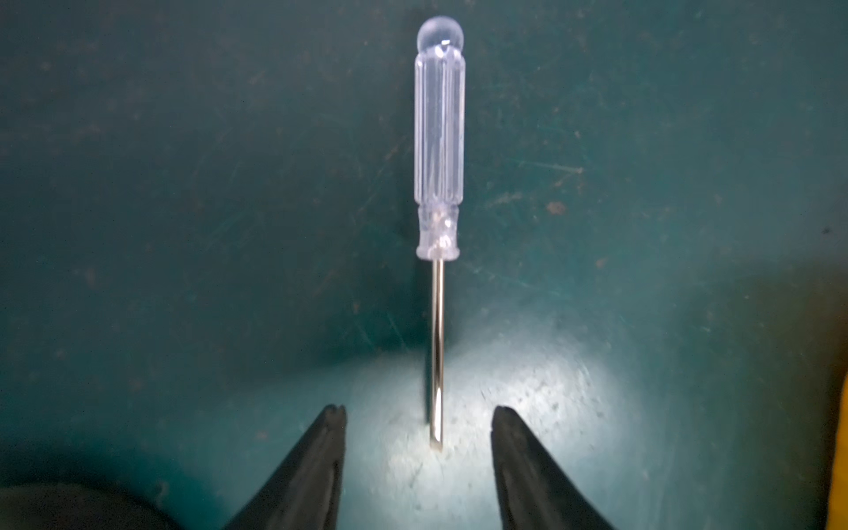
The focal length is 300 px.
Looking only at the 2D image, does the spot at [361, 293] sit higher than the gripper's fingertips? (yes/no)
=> Yes.
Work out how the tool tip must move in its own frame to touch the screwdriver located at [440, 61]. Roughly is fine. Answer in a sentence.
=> Using the gripper's own axes, the move from the fingertips to the screwdriver located at [440, 61] is 1 cm right, 10 cm up and 6 cm forward.
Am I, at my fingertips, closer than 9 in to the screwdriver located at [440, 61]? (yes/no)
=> yes
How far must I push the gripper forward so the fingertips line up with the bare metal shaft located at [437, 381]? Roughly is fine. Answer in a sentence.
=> In the gripper's forward direction, the gap from the tips to the bare metal shaft located at [437, 381] measures 2 cm.
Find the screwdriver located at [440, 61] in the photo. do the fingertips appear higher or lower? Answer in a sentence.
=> In the photo, the fingertips appear lower than the screwdriver located at [440, 61].
